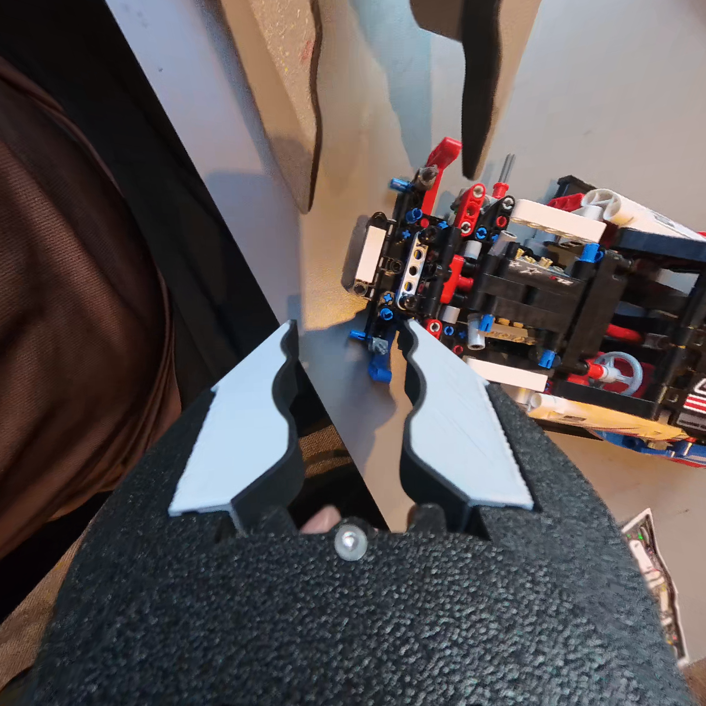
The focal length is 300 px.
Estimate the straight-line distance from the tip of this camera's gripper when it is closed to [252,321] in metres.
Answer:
0.120

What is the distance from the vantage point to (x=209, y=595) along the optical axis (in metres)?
0.045

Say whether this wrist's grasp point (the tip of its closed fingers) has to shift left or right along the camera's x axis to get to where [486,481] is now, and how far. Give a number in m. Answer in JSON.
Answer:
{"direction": "right", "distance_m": 0.030}

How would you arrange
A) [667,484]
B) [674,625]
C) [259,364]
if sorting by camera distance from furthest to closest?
1. [674,625]
2. [667,484]
3. [259,364]

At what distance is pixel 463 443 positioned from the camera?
0.075 m

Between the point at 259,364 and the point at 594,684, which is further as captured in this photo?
the point at 259,364

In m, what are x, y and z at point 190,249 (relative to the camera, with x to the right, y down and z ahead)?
(-0.122, -0.078, 0.223)

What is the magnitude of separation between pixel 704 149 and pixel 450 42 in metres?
0.166

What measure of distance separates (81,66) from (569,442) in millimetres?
419

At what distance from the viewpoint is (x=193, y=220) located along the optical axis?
0.726 feet

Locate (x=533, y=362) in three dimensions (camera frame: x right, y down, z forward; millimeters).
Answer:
(88, 5, 145)

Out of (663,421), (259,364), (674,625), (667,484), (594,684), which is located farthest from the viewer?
(674,625)

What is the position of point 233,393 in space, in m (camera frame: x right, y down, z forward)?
(-0.036, 0.012, 0.090)

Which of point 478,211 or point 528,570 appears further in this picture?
point 478,211

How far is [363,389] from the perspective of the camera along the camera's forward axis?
0.179 m

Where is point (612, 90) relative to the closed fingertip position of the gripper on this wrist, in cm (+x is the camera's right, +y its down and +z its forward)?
(14.1, -12.9, 0.8)

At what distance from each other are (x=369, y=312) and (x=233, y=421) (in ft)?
0.334

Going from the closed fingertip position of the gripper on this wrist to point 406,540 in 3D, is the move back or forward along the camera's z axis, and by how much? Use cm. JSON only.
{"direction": "back", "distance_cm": 10.1}

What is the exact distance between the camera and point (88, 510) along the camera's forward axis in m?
0.328

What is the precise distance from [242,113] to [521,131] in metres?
0.144

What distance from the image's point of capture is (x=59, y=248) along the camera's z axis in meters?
0.150

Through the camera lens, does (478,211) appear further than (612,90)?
No

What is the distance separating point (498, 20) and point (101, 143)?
24.9 cm

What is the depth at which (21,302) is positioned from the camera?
0.441 feet

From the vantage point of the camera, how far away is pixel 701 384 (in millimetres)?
123

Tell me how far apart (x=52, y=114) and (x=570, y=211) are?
0.320 meters

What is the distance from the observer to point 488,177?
162 millimetres
